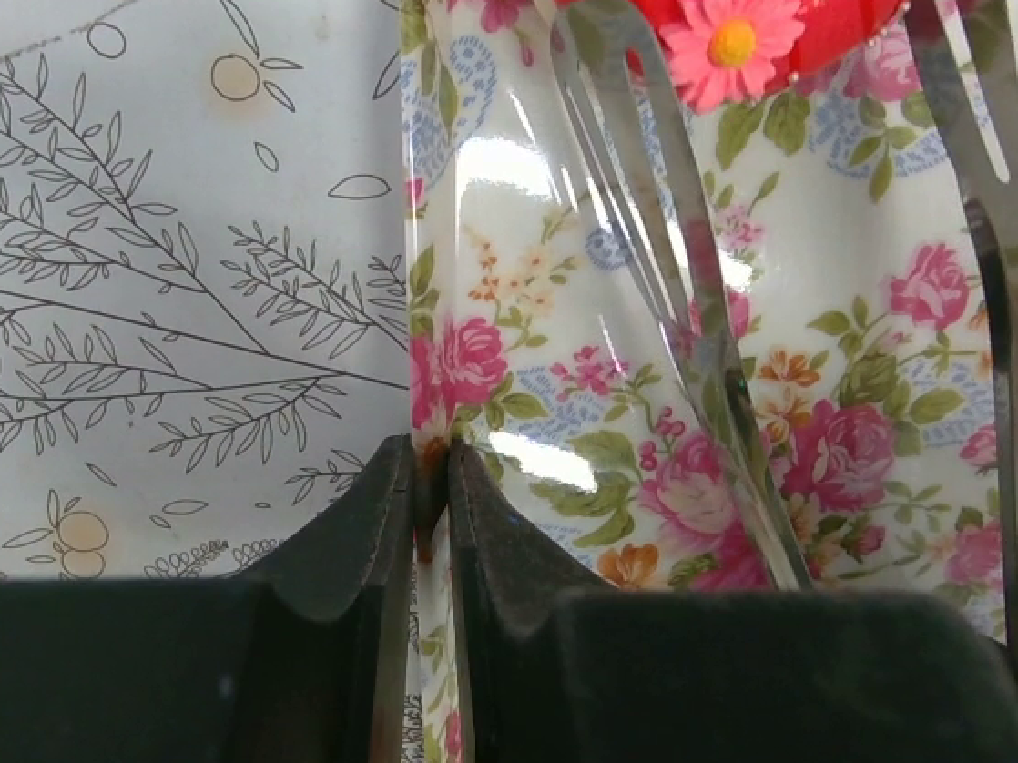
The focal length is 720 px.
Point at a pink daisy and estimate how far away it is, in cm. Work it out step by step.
Location: (742, 24)
Opposite edges: (668, 50), (796, 14)
Span in pixels = √((796 - 668)² + (50 - 14)²) = 133 px
Real span ≈ 1.9 cm
Depth = focal length × real span / span in pixels = 720 × 1.9 / 133 = 10.3 cm
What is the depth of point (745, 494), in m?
0.162
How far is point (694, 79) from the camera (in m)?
0.110
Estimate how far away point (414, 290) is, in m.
0.136
